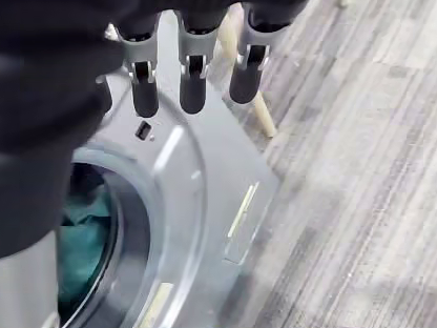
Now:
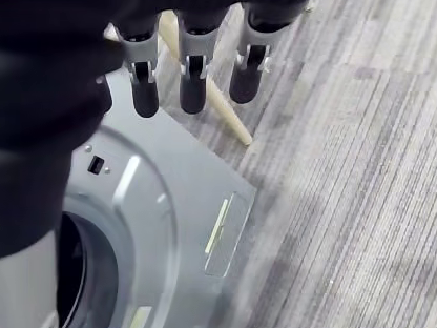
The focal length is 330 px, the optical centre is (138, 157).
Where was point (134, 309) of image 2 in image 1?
[158, 284]
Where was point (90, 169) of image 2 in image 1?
[138, 134]
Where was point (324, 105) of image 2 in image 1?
[353, 101]
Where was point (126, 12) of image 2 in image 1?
on the gripper
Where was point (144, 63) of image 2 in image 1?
on the gripper
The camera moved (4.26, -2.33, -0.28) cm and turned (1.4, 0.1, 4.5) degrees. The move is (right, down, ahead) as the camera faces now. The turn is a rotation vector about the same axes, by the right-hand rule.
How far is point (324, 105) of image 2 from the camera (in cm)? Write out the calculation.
Same point in image 1: (353, 101)
Lens distortion: small
With the camera's turn undone = (353, 101) rotated by (-1.4, -0.1, -4.5) degrees = (347, 93)
Shift in x = 347 − 324 = 23 px
Pixels from centre = 347 − 138 = 209 px
Depth = (focal length × move right − pixels from centre × move ahead) ÷ shift = (330 × 4.26 − 209 × (-0.28)) ÷ 23 = (1405.8 − (-58.52)) ÷ 23 = 1464.32 ÷ 23 = 63.7 cm
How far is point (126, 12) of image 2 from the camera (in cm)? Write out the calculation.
Same point in image 1: it moves with the camera, so can't triangulate
Depth ≈ 6.0 cm
